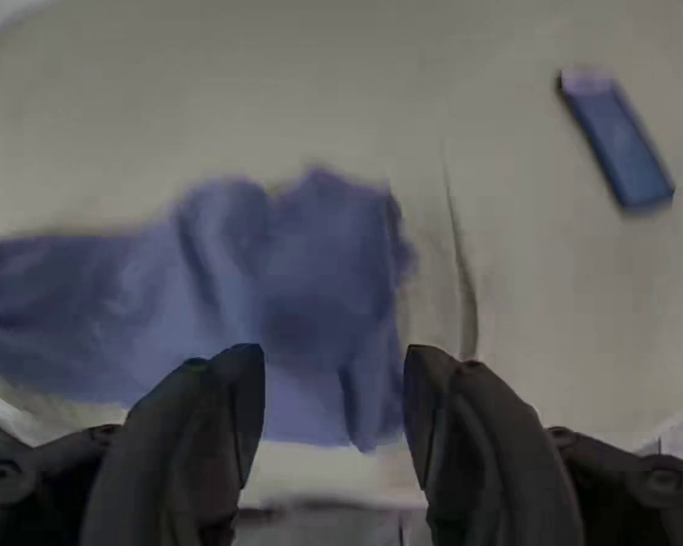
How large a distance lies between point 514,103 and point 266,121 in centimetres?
23.1

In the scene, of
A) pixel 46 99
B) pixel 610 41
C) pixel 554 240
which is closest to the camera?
pixel 554 240

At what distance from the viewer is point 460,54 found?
288mm

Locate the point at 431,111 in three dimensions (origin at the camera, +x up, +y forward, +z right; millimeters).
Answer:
(137, 273, 80)

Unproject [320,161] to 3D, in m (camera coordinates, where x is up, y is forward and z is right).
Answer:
(0.090, 0.273, -0.017)

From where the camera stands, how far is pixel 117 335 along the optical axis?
0.808 feet

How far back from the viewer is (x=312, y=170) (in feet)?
0.88

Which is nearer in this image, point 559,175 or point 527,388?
point 527,388

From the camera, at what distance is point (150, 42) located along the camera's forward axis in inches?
15.14

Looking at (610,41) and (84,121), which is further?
(84,121)

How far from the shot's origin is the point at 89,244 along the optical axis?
0.28m

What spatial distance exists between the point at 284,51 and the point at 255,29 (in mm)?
78

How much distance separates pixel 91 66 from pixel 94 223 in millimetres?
338

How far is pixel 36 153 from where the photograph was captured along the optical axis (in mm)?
344

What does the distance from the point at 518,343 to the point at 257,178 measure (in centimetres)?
23.5

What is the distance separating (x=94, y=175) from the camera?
1.008ft

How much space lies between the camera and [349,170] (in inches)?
10.53

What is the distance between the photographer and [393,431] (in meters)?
0.21

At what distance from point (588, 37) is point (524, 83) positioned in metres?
0.14

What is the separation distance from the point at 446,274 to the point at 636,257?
6.17 inches

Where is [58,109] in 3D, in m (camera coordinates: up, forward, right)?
(0.219, 0.369, -0.432)

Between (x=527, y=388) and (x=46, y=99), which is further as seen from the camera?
(x=46, y=99)

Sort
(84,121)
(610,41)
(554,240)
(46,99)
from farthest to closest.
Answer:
(46,99), (84,121), (610,41), (554,240)
